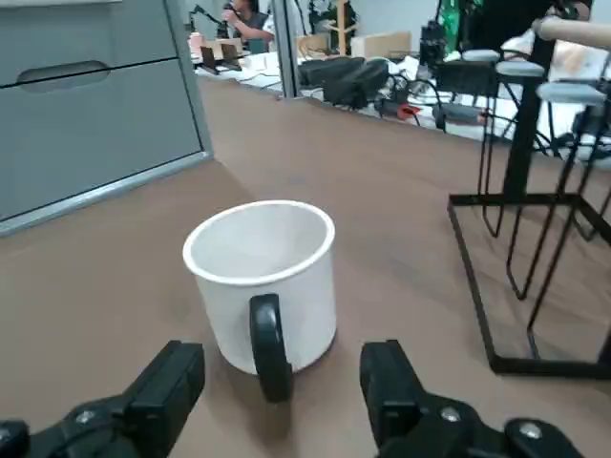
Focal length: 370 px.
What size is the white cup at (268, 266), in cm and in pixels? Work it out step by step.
Physical span: about 12.0 cm
Opposite edges: (244, 205), (308, 364)
Apparent span = sqrt((308 - 244)^2 + (364 - 205)^2) = 171 px
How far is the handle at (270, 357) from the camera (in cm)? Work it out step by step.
Physical span: about 5.8 cm
Opposite edges: (260, 296), (279, 402)
Apparent span = sqrt((279 - 260)^2 + (402 - 296)^2) = 108 px
Distance = focal length * physical span / apparent span = 370 * 5.8 / 108 = 19.9 cm
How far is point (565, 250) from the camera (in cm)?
32.9
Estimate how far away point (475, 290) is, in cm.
28.5
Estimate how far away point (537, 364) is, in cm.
22.1
